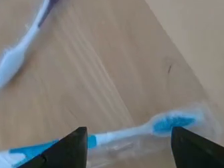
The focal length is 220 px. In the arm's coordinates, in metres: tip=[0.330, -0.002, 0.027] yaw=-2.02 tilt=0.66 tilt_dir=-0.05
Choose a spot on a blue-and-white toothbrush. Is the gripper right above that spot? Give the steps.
Blue-and-white toothbrush: at (122, 134)
Spot straight below the gripper: (138, 137)
Gap right in the image: about -0.009 m
Gap up in the image: about 0.002 m
Image right, in the arm's axes = (cos(yaw), sin(yaw)) = (cos(-2.02), sin(-2.02)) = (-0.434, -0.901)
Image up, in the arm's axes = (-sin(yaw), cos(yaw)) = (0.901, -0.434)
Move = gap right * image right + gap up * image up = -0.009 * (-0.434, -0.901) + 0.002 * (0.901, -0.434) = (0.006, 0.007) m
Goal = tip + move = (0.330, -0.002) + (0.006, 0.007) = (0.336, 0.005) m
Length of the move = sqrt(0.006^2 + 0.007^2) = 0.009 m
Lined up (within 0.02 m)? 0.009 < 0.02, so yes
